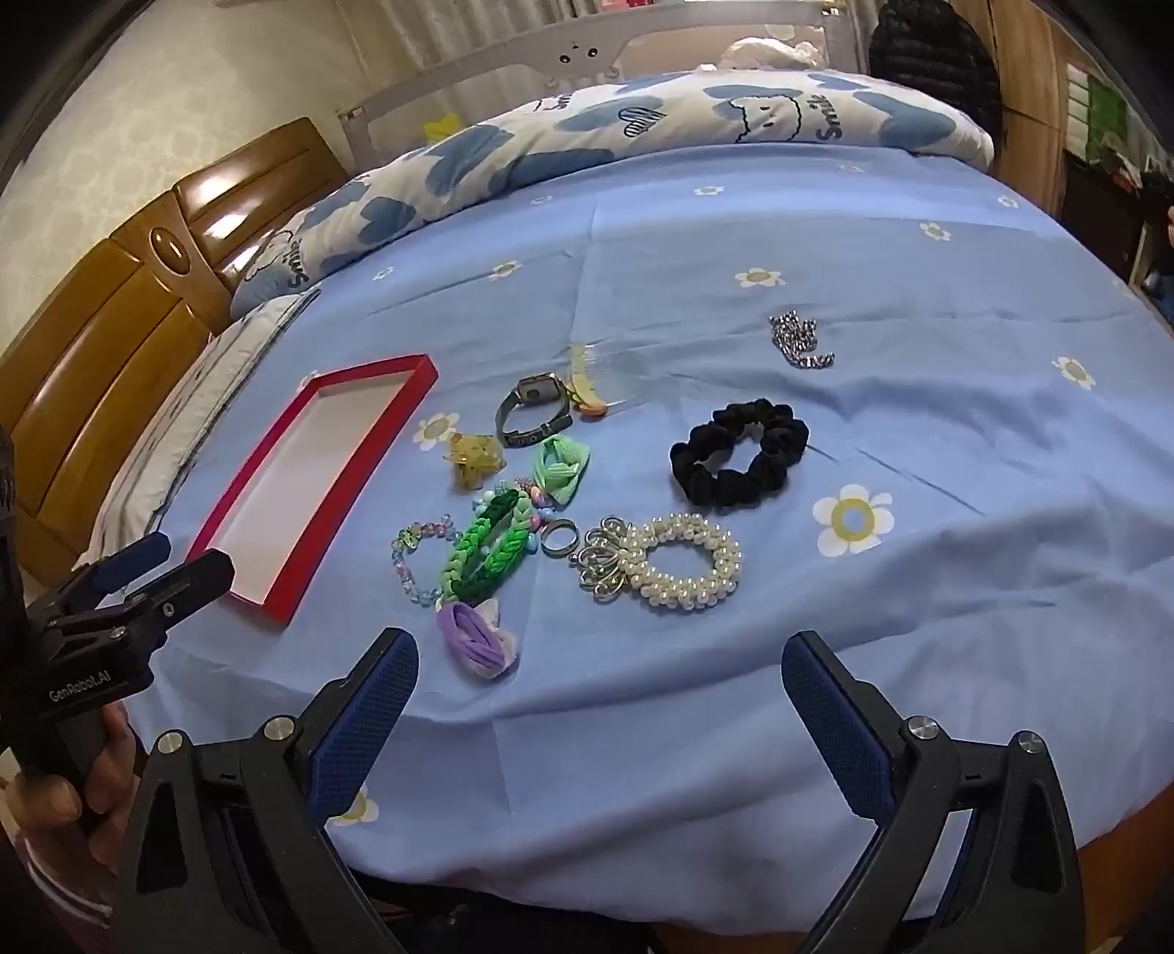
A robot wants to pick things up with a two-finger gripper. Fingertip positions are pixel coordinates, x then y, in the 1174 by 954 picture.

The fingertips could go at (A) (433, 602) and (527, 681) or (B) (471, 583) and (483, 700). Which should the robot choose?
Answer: A

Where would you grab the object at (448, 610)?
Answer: [[433, 606], [523, 681]]

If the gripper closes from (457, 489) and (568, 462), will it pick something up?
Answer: No

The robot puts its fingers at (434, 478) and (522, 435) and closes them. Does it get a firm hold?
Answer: Yes

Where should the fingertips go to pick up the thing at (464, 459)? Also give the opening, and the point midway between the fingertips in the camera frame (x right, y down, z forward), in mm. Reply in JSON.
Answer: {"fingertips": [[445, 478], [513, 437]], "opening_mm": 58, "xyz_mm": [-86, -33, 318]}

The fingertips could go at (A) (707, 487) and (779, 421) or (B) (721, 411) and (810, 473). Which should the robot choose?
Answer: B

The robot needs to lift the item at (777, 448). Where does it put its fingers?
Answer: [[693, 422], [806, 488]]

